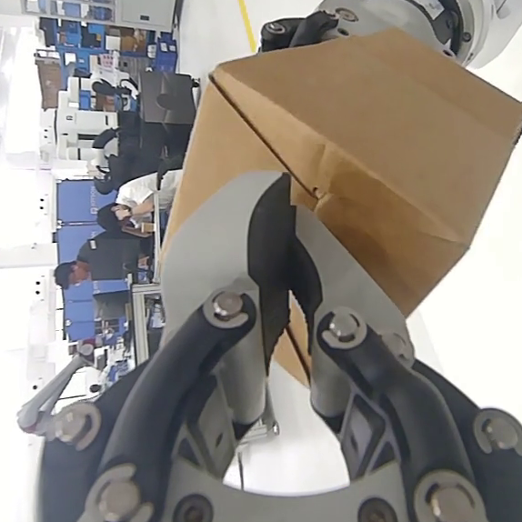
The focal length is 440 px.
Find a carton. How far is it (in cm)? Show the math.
Pixel: (374, 138)
Edges: (198, 111), (491, 198)
Apparent span = √((491 − 198)² + (198 − 111)²) = 306 px
True span ≈ 8.9 cm
Depth = focal length × true span / apparent span = 440 × 8.9 / 306 = 12.8 cm
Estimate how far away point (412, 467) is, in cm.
6.3
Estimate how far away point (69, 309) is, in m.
3.962
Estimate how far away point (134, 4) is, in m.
5.634
